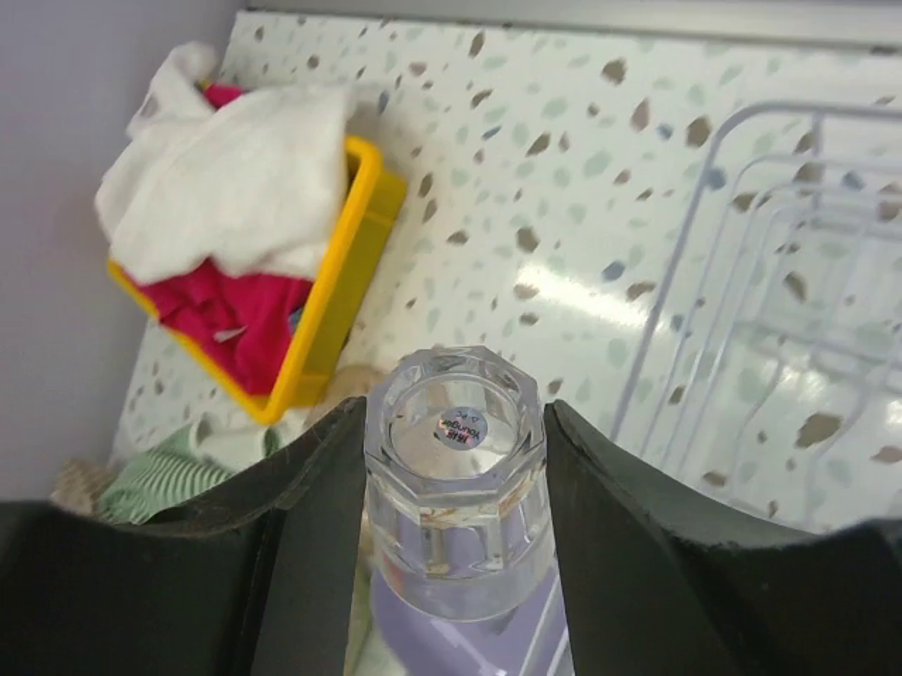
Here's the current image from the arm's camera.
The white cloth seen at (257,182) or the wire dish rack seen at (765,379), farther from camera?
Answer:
The white cloth
